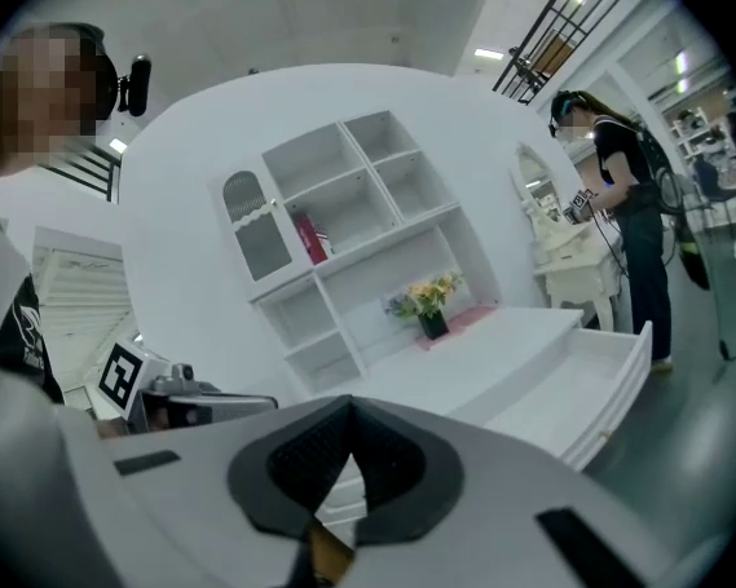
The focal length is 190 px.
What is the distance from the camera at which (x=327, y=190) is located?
0.817 metres

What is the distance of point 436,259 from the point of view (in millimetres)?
1040

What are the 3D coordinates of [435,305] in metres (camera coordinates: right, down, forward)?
(0.274, 0.046, 0.776)

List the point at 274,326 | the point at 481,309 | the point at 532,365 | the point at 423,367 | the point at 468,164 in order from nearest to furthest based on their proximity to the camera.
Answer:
the point at 532,365 → the point at 423,367 → the point at 274,326 → the point at 481,309 → the point at 468,164

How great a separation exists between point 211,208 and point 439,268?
1394mm

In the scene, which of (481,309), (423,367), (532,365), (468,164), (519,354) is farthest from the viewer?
(468,164)

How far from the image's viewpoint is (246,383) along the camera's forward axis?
93.2 centimetres

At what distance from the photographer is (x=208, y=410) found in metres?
0.115

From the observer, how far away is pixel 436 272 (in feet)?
3.404

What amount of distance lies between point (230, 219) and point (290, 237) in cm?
30.7

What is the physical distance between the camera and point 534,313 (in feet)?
2.005

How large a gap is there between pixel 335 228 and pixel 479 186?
0.936 meters

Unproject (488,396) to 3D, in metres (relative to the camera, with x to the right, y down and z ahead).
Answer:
(0.298, 0.246, 0.404)

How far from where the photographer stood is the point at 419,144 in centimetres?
79.8

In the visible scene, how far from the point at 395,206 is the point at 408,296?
419 millimetres

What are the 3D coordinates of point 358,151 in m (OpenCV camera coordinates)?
(-0.035, -0.644, 0.780)

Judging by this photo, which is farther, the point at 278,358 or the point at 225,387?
the point at 225,387

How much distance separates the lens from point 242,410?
13.7 cm

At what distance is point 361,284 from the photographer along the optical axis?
3.300 feet

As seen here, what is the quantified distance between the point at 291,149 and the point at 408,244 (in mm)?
779

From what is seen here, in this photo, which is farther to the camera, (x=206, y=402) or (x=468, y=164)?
(x=468, y=164)

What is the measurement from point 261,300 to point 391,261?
0.653m

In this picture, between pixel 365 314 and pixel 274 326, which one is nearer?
pixel 274 326
